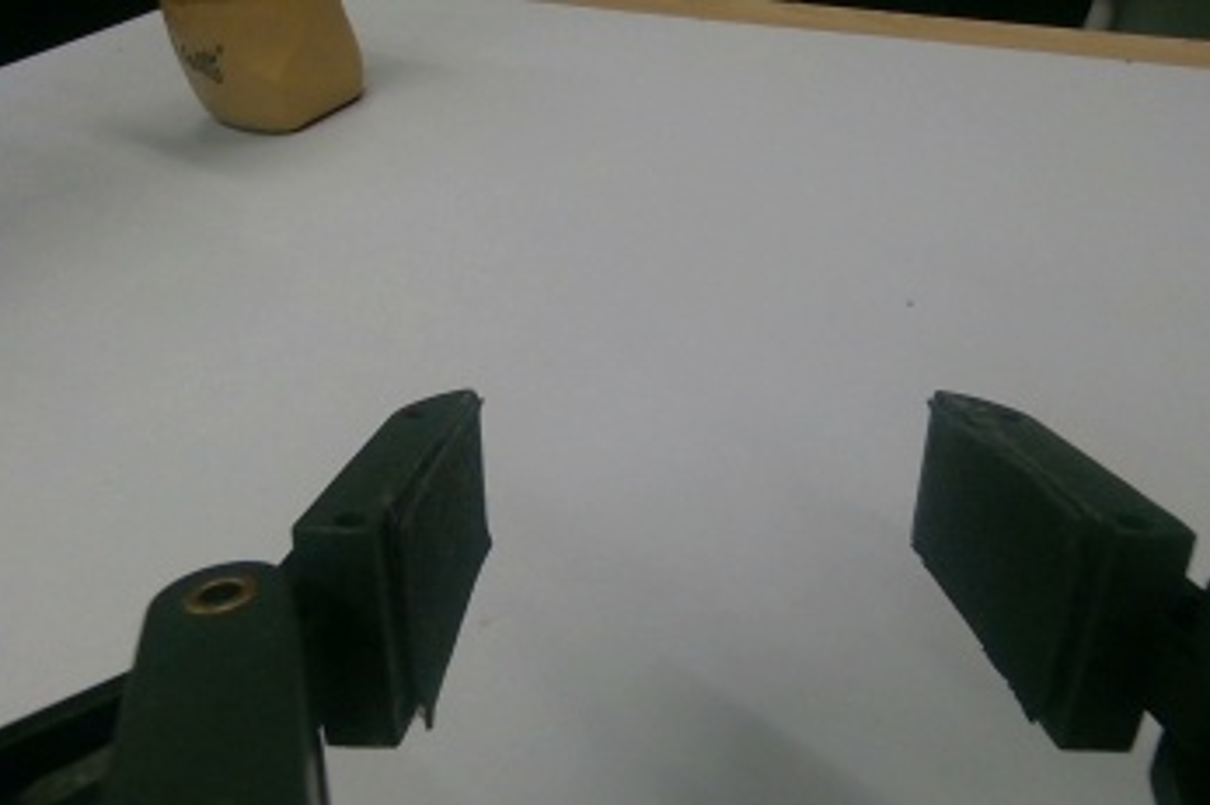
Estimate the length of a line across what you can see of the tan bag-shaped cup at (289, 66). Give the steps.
True span ≈ 7.6 cm
Endpoints: (183, 66), (360, 66)
Span in the image = 360 − 183 = 177 px
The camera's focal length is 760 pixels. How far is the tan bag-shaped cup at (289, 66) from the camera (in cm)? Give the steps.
Distance from the camera = focal length × true span / span in the image = 760 × 7.6 / 177 = 32.6 cm
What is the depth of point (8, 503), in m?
0.192
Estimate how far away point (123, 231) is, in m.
0.293
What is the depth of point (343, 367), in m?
0.216
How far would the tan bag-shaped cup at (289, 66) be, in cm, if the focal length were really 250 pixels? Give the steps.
Distance from the camera = focal length × true span / span in the image = 250 × 7.6 / 177 = 10.7 cm
